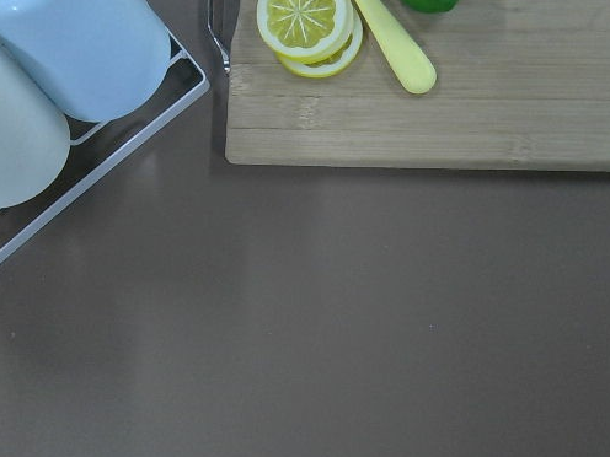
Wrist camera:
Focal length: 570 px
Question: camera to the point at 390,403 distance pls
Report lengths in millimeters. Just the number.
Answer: 365

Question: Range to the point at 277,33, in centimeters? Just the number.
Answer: 36.8

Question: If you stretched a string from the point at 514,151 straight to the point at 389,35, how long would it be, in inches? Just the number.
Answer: 4.3

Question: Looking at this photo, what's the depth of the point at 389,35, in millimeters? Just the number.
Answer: 373

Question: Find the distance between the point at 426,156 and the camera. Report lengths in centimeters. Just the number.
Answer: 37.2

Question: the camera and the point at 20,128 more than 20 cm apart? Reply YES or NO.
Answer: YES.

